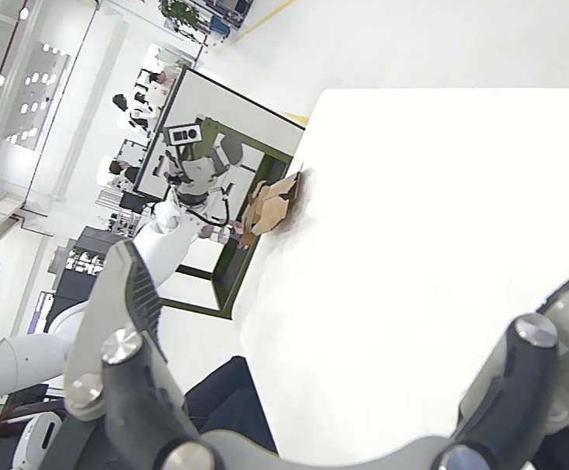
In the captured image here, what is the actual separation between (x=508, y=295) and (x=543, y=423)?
299 mm

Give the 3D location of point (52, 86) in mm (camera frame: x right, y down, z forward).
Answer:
(-3941, -2520, 6504)

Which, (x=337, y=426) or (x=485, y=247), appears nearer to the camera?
(x=485, y=247)

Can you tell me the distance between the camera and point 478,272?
34.6 centimetres

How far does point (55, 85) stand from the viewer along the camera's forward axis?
6.510 metres

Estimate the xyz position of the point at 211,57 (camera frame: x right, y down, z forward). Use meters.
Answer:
(-1.254, -2.990, 6.173)

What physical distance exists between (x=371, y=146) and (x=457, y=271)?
0.953ft

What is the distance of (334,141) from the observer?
2.378ft

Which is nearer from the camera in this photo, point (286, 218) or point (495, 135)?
point (495, 135)

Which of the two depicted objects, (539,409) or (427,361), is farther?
(427,361)

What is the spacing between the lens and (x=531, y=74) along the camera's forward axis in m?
1.053

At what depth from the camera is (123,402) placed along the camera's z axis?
0.074m

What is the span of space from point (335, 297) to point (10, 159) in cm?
757.8

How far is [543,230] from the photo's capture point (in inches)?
11.53

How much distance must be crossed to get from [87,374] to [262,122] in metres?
1.682

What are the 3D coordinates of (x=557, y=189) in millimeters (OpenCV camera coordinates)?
(240, -40, 289)

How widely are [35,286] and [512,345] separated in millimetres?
7313

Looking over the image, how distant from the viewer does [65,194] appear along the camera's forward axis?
6390 mm

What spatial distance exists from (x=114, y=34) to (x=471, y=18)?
6.496 metres

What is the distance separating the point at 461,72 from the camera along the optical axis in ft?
4.581

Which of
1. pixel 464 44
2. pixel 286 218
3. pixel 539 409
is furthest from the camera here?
pixel 464 44

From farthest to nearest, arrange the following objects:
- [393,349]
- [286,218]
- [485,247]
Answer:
[286,218] > [393,349] > [485,247]

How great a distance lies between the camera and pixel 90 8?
6.402 m
